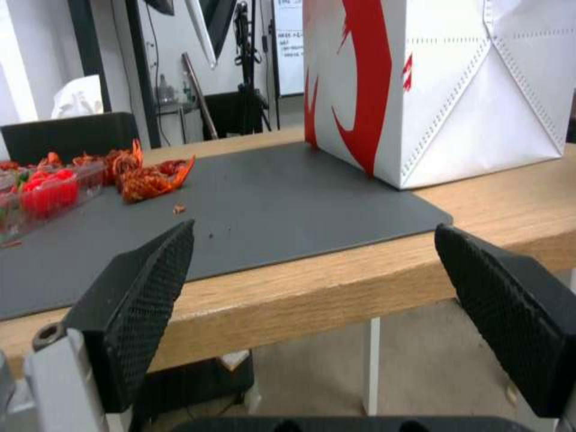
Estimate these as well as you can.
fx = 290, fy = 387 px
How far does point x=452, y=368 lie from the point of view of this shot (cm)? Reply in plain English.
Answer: The estimated depth of point x=452, y=368 from the camera is 119.9 cm.
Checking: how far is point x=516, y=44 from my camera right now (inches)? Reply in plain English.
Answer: Point x=516, y=44 sits 10.6 in from the camera.
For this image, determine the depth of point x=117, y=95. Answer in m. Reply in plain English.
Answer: Measured from the camera, point x=117, y=95 is 0.965 m away.
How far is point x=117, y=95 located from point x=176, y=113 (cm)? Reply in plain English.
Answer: Point x=117, y=95 and point x=176, y=113 are 89.5 cm apart.
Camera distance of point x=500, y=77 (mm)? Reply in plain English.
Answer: Point x=500, y=77 sits 271 mm from the camera.
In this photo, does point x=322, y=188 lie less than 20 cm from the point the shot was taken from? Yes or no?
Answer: No.
